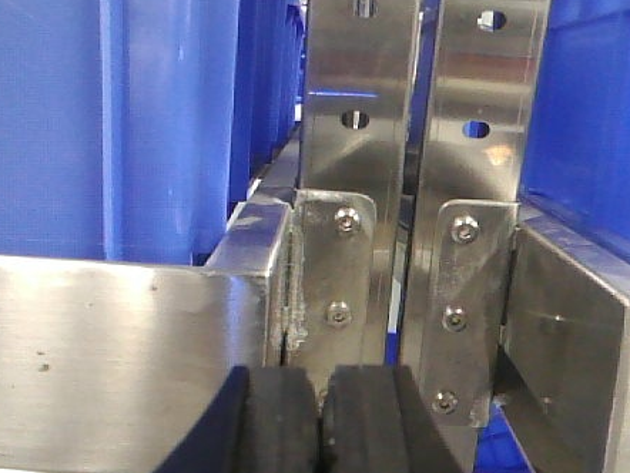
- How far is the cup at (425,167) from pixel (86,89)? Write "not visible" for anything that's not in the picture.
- not visible
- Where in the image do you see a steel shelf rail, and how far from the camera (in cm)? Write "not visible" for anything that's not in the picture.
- (53,358), 22 cm
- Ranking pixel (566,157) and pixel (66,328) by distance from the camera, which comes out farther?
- Pixel (566,157)
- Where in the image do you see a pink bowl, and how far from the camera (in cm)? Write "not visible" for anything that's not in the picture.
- not visible
